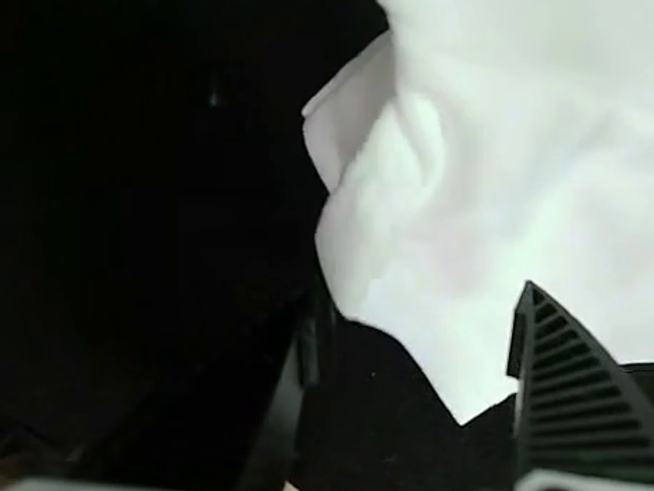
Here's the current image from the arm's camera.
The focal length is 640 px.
Query: Which one's nearer, pixel <276, 199> or pixel <84, 394>?
Result: That's pixel <276, 199>.
Query: does pixel <358, 83> exceed 6.3 centimeters in distance from the camera
Answer yes or no.
Result: yes
Query: Estimate how far from the lens pixel <529, 29> is.
Result: Roughly 12.1 centimeters.
Query: how far is it pixel <529, 29> to pixel <84, 394>
Result: About 17.8 centimeters, straight-line.
